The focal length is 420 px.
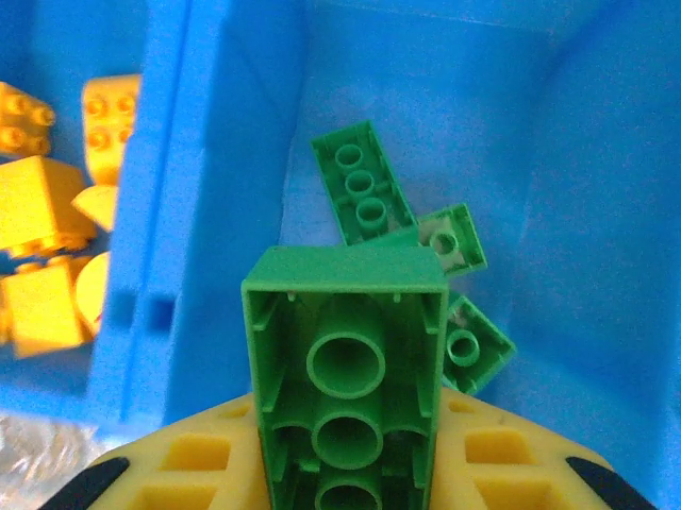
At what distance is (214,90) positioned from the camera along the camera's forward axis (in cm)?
11.6

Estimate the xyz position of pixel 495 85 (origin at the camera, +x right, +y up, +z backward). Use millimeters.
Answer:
(80, 89, -216)

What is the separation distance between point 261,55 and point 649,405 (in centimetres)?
16.4

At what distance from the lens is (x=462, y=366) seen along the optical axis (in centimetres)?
17.8

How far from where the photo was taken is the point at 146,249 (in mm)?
112

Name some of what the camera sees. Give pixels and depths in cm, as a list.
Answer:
- green brick (346, 361): 7.5 cm

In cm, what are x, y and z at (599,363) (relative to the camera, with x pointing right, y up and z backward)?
(8.4, -3.5, -13.4)

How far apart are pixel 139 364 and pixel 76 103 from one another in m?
0.184

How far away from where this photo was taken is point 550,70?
212 millimetres

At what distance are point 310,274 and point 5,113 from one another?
0.221m

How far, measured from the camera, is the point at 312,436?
73 millimetres

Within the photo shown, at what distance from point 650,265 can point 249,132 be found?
134mm

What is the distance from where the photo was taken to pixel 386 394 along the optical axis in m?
0.079

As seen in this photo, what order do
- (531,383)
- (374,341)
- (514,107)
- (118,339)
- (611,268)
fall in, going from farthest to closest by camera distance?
(514,107), (531,383), (611,268), (118,339), (374,341)

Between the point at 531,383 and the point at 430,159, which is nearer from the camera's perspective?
the point at 531,383

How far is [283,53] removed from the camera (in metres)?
0.178

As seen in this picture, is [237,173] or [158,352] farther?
[237,173]

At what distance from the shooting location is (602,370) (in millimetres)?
132
